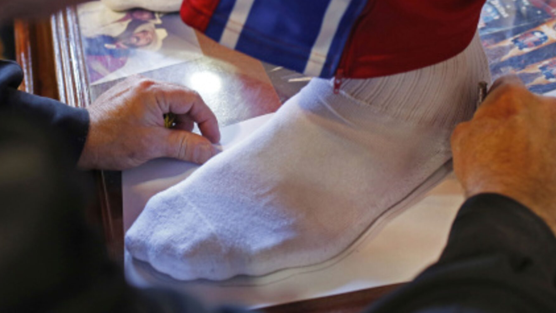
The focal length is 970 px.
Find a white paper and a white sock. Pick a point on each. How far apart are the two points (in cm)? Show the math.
White paper: pixel (332, 276), depth ≈ 79.3 cm
White sock: pixel (311, 175), depth ≈ 84.2 cm
Difference across the image ≈ 7.6 cm
Depth difference = 84.2 - 79.3 = 4.9 cm
Total distance = sqrt(difference across the image^2 + depth difference^2) = sqrt(7.6^2 + 4.9^2) = 9.0 cm
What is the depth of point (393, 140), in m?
0.848
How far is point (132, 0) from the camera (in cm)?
111.3
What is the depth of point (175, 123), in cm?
94.2
